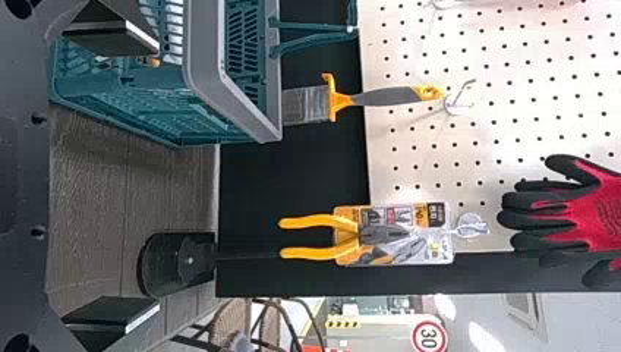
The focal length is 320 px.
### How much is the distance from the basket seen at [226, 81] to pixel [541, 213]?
About 0.343 m.

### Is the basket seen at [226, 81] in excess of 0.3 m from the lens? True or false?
False.

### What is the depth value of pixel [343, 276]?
About 0.507 m.

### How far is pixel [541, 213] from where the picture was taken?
About 0.338 m.

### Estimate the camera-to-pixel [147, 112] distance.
About 0.338 m.

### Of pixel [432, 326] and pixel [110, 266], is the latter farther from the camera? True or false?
False.

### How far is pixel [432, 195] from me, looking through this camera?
About 0.464 m.

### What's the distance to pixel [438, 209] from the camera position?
About 0.384 m.

